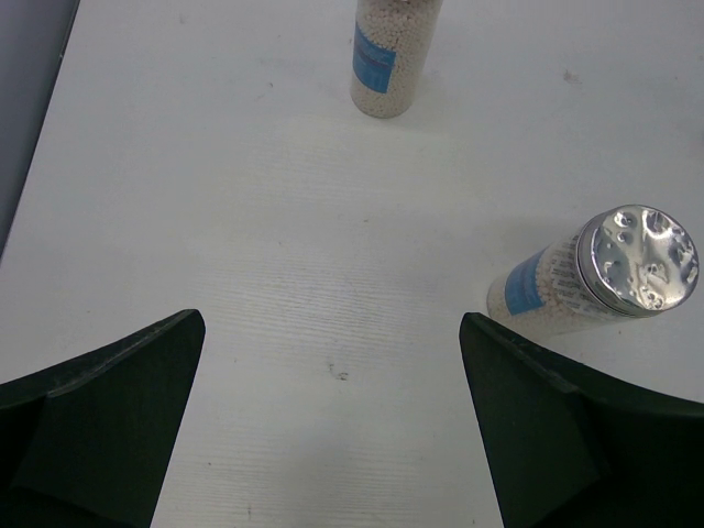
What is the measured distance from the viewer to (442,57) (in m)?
0.407

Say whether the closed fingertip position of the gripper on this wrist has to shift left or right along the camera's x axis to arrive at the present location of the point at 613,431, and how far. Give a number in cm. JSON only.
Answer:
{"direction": "right", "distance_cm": 4.7}

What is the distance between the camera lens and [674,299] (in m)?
0.205

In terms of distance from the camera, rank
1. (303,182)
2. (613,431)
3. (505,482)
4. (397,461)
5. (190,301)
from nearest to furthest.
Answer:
1. (613,431)
2. (505,482)
3. (397,461)
4. (190,301)
5. (303,182)

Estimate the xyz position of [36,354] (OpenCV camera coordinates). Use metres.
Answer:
(-0.241, 0.065, 0.329)

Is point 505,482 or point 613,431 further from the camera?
point 505,482

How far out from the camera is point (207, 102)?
0.386 metres

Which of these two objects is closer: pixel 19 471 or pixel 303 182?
pixel 19 471

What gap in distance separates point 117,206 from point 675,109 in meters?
0.517

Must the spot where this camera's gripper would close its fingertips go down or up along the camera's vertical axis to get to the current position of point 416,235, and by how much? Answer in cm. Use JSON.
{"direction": "up", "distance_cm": 4.6}

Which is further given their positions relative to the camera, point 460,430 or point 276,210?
point 276,210

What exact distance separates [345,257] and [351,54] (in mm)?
200

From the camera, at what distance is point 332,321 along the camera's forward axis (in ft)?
1.126

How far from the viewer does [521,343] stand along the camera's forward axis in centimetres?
11.0

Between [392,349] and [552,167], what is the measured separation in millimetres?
219

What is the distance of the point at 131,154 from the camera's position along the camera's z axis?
0.371 m

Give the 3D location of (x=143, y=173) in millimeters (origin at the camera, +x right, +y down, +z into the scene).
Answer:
(-176, -84, 367)

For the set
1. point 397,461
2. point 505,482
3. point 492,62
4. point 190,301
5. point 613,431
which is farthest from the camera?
point 492,62

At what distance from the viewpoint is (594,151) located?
389 millimetres

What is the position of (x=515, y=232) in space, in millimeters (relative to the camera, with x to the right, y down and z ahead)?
(144, -33, 367)

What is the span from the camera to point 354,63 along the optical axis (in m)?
0.346

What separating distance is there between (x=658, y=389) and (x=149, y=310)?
1.350 ft

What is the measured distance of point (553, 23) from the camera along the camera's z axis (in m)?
0.422

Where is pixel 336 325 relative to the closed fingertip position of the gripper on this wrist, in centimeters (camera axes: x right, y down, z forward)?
(-0.4, 2.6, 19.4)

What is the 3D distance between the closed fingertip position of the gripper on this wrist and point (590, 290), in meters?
0.144

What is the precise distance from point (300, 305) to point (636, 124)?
1.158ft

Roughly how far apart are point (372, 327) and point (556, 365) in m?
0.252
